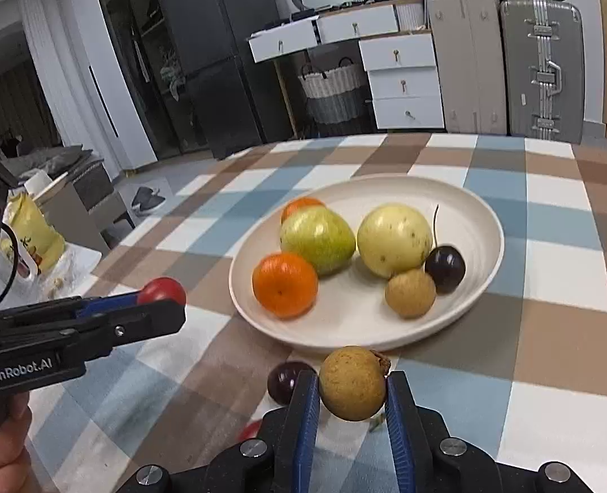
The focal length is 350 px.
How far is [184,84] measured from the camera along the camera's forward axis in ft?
9.17

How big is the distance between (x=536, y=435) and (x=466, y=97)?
2.29 meters

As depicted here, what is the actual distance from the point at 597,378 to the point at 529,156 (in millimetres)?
336

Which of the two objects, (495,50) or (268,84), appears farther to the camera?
(268,84)

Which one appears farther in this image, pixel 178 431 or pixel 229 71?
pixel 229 71

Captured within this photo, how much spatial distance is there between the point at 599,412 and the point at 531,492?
0.14 metres

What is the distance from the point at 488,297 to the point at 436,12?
85.08 inches

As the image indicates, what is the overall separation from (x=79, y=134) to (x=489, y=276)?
4378mm

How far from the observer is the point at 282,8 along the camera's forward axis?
2475mm

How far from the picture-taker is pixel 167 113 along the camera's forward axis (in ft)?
10.27

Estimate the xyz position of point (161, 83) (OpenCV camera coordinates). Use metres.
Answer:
(-1.409, -1.621, 2.928)

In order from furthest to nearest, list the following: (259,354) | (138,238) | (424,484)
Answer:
(138,238), (259,354), (424,484)

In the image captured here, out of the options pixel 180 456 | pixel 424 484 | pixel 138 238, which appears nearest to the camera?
pixel 424 484

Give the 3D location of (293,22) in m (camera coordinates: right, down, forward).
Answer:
(-0.133, -1.630, 2.131)

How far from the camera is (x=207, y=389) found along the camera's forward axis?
225 millimetres

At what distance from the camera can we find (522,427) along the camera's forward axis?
0.14m

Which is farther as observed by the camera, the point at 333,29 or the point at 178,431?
the point at 333,29

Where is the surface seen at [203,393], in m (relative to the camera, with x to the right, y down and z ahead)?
(-0.074, 0.101, 0.224)

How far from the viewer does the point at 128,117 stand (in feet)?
10.77

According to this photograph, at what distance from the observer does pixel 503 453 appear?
5.09 inches

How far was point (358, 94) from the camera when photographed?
7.781 feet

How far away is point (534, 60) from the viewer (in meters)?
1.51

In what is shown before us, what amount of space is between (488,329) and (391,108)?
2340 mm
